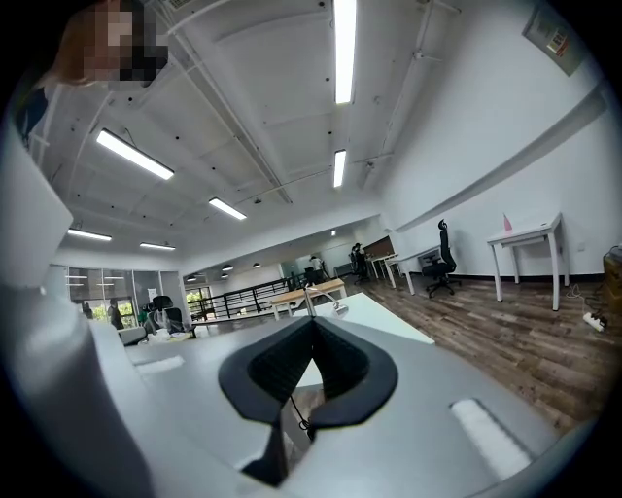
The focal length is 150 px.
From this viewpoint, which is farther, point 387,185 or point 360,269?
point 360,269

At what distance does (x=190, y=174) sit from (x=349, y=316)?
3.844 metres

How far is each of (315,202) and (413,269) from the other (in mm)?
3583

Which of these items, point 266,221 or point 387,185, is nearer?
point 387,185

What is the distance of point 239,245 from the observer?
4.672 m

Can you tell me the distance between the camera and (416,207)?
9.176 ft

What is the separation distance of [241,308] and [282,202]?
155.35 inches

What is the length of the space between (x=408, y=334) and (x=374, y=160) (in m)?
3.503

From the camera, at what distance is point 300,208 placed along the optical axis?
15.190 ft

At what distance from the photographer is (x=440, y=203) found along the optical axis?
6.814ft

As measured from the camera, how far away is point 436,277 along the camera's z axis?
209.0 centimetres

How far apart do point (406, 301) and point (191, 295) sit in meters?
6.829

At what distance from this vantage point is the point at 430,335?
3.851 ft

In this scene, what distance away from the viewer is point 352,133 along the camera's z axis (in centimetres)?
243.4

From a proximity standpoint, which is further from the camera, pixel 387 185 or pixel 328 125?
pixel 387 185

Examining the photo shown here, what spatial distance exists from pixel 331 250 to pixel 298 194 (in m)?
2.469

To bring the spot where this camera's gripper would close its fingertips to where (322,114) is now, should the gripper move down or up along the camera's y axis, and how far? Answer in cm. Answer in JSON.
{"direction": "up", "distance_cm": 223.2}

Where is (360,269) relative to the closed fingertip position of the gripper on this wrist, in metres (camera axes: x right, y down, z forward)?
(1.667, 0.868, 5.127)

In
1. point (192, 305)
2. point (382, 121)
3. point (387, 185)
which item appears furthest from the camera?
point (192, 305)

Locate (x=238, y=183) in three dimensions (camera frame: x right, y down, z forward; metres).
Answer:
(-1.938, -1.562, 3.295)

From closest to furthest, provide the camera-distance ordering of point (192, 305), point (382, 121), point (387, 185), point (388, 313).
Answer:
point (388, 313), point (382, 121), point (387, 185), point (192, 305)

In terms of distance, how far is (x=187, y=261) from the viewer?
4744mm

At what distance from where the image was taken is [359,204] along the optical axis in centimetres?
445.7

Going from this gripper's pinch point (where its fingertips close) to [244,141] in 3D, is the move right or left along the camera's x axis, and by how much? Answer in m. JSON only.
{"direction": "left", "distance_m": 1.200}

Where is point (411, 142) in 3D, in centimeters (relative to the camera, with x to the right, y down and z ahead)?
(182.8, -194.7, 213.7)

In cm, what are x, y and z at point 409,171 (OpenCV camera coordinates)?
(198.5, -154.4, 257.5)

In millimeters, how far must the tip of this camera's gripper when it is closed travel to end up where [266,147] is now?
3037
